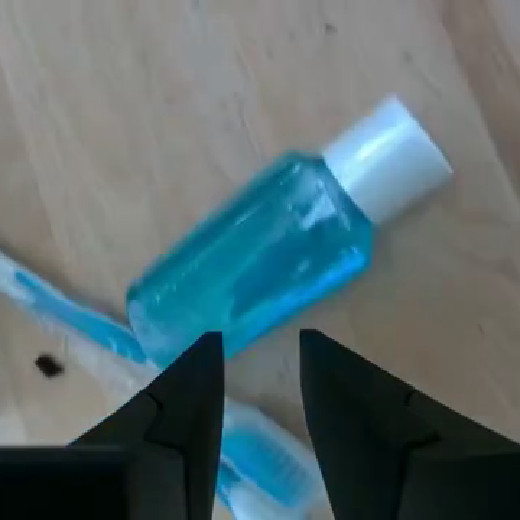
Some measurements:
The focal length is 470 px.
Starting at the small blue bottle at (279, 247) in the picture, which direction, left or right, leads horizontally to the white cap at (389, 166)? right
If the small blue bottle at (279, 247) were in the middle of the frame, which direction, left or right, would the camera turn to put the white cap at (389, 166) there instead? right
